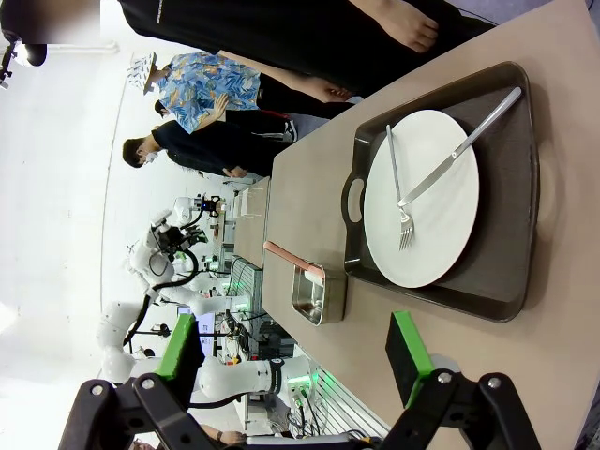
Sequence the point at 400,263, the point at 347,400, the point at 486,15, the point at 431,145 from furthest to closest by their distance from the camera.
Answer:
1. the point at 486,15
2. the point at 347,400
3. the point at 400,263
4. the point at 431,145

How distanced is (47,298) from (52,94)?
2.98 metres

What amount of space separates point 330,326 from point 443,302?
384 mm

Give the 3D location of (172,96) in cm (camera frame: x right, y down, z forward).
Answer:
(-75.9, -80.7, 181.3)

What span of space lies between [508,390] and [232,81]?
2.10m

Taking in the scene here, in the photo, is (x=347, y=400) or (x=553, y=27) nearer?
(x=553, y=27)

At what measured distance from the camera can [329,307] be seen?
0.66 m

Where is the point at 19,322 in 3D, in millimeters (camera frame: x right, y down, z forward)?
(-4114, 1315, 3607)

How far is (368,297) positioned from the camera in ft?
1.99

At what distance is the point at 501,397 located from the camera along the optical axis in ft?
0.27

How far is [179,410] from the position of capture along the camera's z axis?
0.08m

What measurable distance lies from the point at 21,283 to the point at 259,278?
400.5cm

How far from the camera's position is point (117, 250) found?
4253 mm

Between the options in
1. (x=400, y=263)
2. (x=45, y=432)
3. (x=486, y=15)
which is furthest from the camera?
(x=45, y=432)

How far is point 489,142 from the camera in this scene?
1.189 ft

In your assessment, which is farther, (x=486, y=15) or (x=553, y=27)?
(x=486, y=15)

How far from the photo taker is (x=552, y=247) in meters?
0.28

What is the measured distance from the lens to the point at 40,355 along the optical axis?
3.72m

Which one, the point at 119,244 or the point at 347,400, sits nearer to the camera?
the point at 347,400

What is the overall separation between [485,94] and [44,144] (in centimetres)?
528.5

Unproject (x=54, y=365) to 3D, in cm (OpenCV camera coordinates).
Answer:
(-363.7, 196.8, 381.0)

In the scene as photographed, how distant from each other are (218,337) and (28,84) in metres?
4.65

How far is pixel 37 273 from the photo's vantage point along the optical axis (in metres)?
3.76
